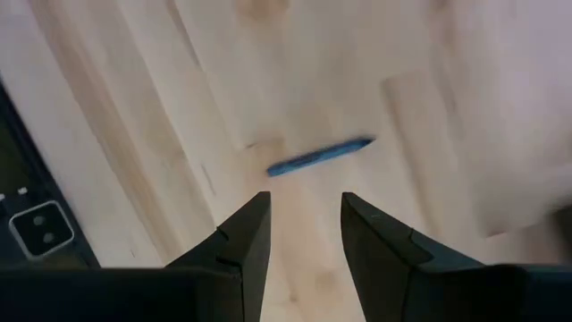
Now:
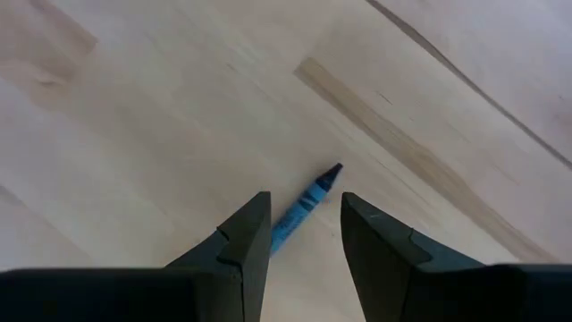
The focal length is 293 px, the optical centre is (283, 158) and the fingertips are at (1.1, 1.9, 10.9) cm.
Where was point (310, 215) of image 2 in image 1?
[342, 156]
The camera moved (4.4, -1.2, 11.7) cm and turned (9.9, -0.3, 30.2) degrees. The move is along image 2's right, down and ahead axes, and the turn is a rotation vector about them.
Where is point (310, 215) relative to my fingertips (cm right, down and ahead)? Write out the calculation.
Match in image 1: (342, 156)
Lens distortion: small
With the camera's turn undone = (342, 156) rotated by (-9.9, 0.3, -30.2) degrees = (348, 175)
Disparity in y = 175 - 215 = -40 px
Pixels from centre = 175 - 158 = 17 px
Depth = (focal length * move down - pixels from centre * move ahead) / disparity = (293 * (-1.2) - 17 * 11.7) / (-40) = (-351.6 - 198.9) / (-40) = -550.5 / (-40) = 13.8 cm
Right of the camera = (x - centre x) * depth / focal length = (310 - 283) * 13.8 / 293 = 1.3 cm
Down from the camera = (y - centre y) * depth / focal length = (215 - 158) * 13.8 / 293 = 2.7 cm
From the fingertips = (right, down, depth) - fingertips = (1.3, 2.7, 13.8) - (1.1, 1.9, 10.9) = (0.2, 0.8, 2.9) cm
Between the fingers? no
